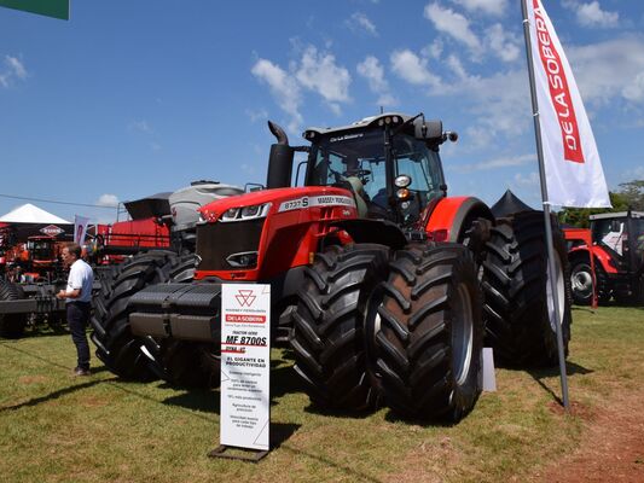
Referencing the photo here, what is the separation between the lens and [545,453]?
12.3 feet

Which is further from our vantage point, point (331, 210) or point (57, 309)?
point (57, 309)

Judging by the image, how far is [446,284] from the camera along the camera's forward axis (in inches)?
165

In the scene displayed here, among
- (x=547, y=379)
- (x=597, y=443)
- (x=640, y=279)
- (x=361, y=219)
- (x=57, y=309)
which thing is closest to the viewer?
(x=597, y=443)

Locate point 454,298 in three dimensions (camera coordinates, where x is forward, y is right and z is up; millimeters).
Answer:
(4460, 1037, -448)

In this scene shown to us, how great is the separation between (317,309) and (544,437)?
5.99 feet

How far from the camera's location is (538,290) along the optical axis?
5627 mm

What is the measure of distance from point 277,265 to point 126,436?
1.69 metres

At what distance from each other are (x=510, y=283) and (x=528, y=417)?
1.60 m

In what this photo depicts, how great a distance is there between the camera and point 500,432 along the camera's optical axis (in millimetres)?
4065

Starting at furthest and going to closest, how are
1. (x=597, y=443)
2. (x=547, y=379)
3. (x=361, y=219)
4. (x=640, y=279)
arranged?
(x=640, y=279) → (x=547, y=379) → (x=361, y=219) → (x=597, y=443)

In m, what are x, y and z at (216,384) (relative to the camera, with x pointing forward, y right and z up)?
(5.53, -1.02, -1.39)

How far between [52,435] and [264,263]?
2.00 metres

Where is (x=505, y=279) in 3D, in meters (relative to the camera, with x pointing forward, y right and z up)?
(5.72, 1.84, -0.38)

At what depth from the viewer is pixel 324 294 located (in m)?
4.15

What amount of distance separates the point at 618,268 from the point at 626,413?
34.3 ft

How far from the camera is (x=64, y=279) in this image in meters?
11.5

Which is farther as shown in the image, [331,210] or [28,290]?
[28,290]

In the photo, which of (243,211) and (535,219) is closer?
(243,211)

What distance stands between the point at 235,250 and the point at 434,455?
2.13 meters

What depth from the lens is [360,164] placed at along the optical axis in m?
6.08

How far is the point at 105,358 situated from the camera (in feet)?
18.6

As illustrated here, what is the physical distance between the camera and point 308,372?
13.7 ft
